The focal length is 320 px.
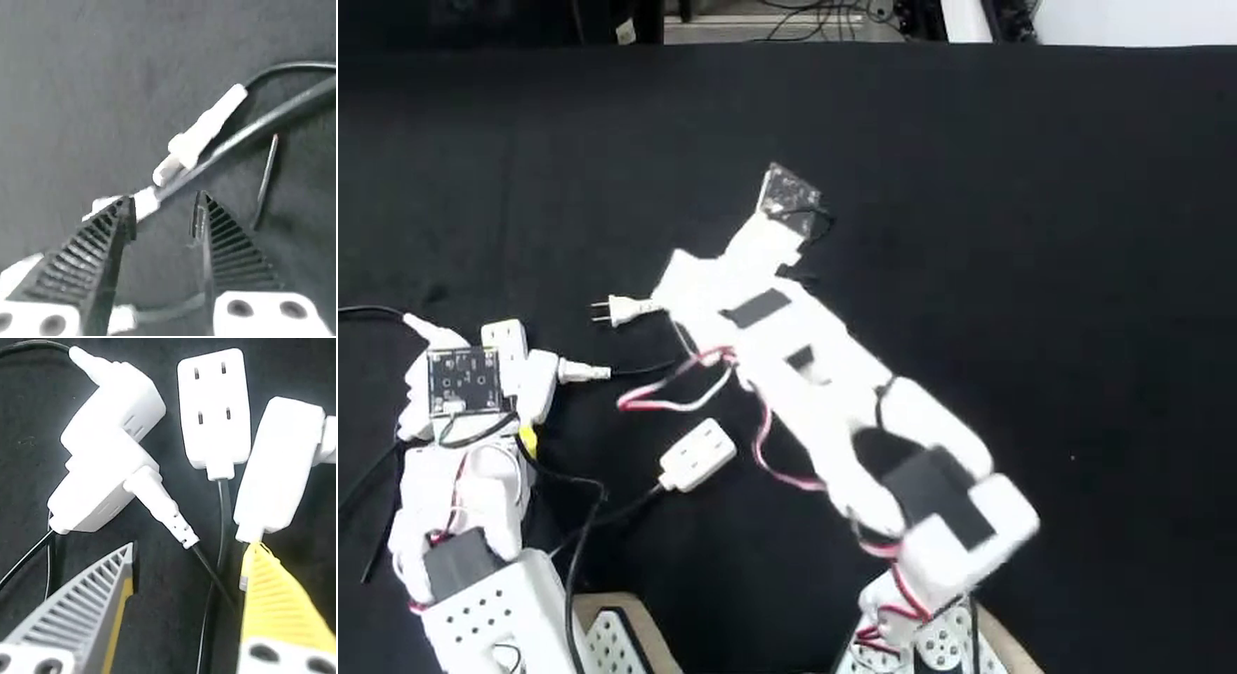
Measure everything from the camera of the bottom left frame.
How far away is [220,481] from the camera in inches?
5.72

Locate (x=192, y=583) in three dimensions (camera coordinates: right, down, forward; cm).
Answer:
(1.1, 3.5, 14.6)

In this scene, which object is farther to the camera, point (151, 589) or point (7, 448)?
point (7, 448)

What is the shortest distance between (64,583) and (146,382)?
106 millimetres

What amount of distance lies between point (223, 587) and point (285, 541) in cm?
3.3

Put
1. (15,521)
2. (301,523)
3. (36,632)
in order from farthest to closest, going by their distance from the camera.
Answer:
(15,521) → (301,523) → (36,632)

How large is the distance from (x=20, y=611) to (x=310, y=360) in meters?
0.189

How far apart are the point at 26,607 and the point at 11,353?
0.518 feet

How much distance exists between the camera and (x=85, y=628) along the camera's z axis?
0.274ft

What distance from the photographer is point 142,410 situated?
0.504 feet

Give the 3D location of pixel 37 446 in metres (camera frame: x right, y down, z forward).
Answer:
(-0.076, -0.034, 0.181)

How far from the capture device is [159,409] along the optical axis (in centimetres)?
15.9

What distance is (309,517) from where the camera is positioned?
140 mm

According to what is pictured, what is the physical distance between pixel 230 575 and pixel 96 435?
0.086m

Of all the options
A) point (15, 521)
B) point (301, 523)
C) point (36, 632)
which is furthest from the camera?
point (15, 521)

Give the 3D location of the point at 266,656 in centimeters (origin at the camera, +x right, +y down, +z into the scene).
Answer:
(2.3, 3.5, 7.6)

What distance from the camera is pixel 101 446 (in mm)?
139

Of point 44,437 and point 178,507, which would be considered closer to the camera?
point 178,507

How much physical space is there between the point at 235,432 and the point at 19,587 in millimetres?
133

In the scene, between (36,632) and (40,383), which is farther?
(40,383)

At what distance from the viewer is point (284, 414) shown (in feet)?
0.406

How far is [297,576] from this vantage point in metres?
0.137

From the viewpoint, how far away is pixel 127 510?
0.160 m
